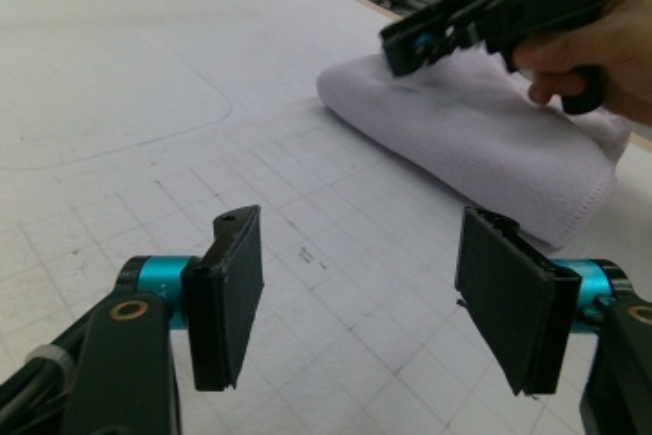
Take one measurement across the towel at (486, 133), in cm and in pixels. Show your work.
Real size ≈ 18.1 cm
Edge pixels: (343, 63), (608, 193)
Size in pixels = sqrt((608 - 343)^2 + (193 - 63)^2) = 295 px
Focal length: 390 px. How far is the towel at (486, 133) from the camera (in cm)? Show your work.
Distance = focal length * real size / size in pixels = 390 * 18.1 / 295 = 23.9 cm
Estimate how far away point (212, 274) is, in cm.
7.0
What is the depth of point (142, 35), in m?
0.32
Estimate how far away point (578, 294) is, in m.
0.07
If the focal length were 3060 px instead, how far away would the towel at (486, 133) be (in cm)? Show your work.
Distance = focal length * real size / size in pixels = 3060 * 18.1 / 295 = 187.7 cm
